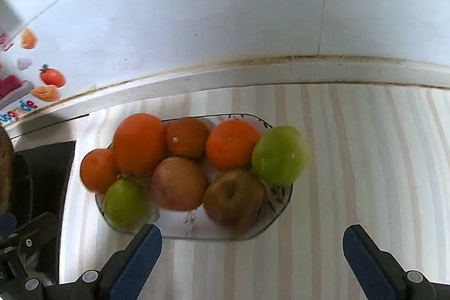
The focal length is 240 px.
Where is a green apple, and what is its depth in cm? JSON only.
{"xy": [279, 158], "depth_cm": 22.6}
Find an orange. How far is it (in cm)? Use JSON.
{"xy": [139, 147], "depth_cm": 25.4}
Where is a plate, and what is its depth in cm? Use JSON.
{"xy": [192, 224], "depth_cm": 27.3}
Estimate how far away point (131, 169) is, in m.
0.26
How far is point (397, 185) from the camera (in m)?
0.27
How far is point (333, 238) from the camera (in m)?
0.26
